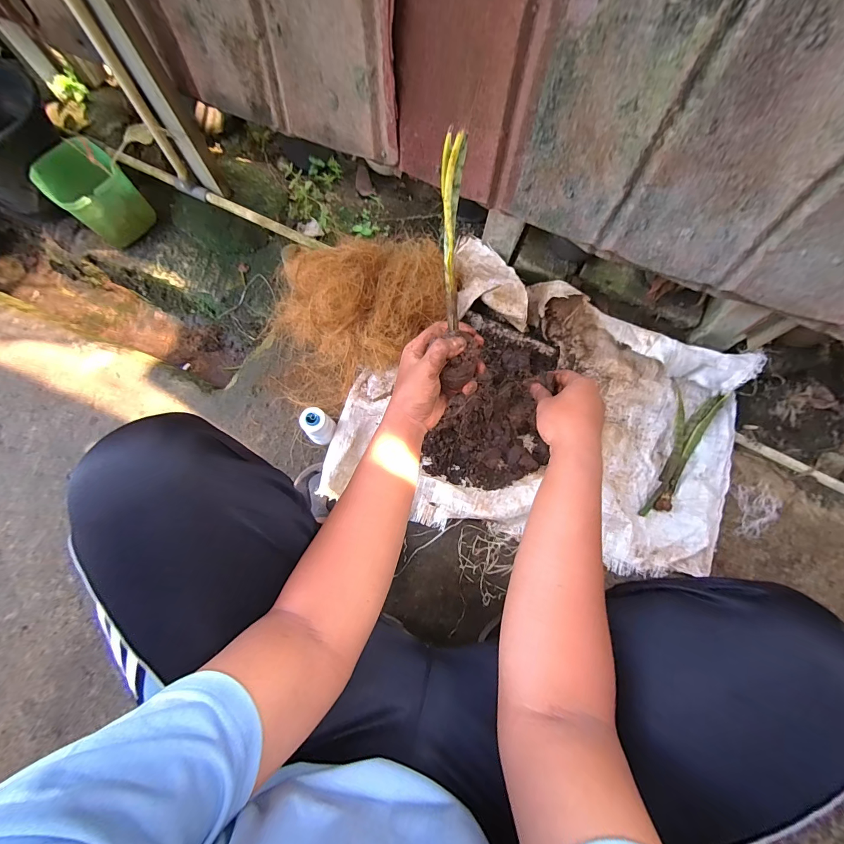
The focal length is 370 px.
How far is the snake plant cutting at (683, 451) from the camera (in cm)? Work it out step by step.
Opposite edges: (677, 385), (641, 515)
True size ~ 28.9 cm
Size in pixels = sqrt((677 - 641)**2 + (515 - 385)**2) = 135 px
Distance = focal length * true size / size in pixels = 370 * 28.9 / 135 = 79.2 cm
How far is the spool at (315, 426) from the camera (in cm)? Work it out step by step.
Opposite edges: (301, 412), (332, 438)
True size ~ 8.2 cm
Size in pixels = sqrt((332 - 301)**2 + (438 - 412)**2) = 40 px
Distance = focal length * true size / size in pixels = 370 * 8.2 / 40 = 75.8 cm
